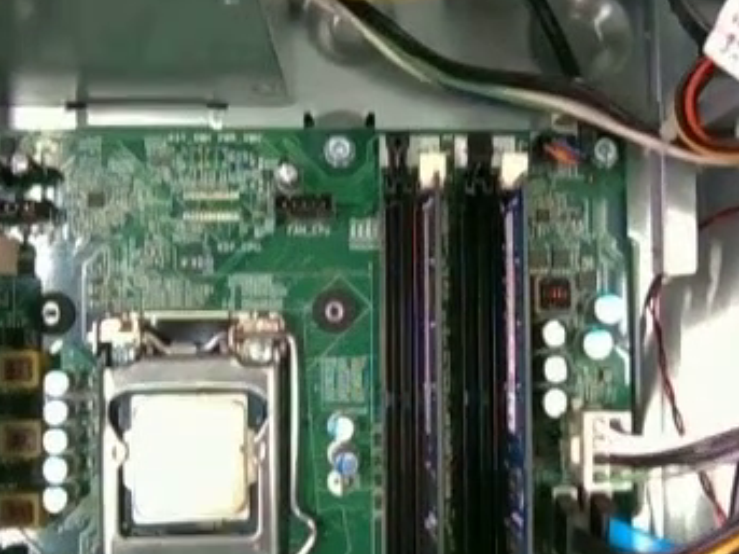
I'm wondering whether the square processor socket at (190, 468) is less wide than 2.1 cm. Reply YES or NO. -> NO
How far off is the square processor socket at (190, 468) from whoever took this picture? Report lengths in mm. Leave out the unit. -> 222
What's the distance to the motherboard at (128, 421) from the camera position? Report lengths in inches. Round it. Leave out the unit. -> 9
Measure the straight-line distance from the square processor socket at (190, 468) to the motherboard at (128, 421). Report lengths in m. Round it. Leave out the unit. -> 0.02
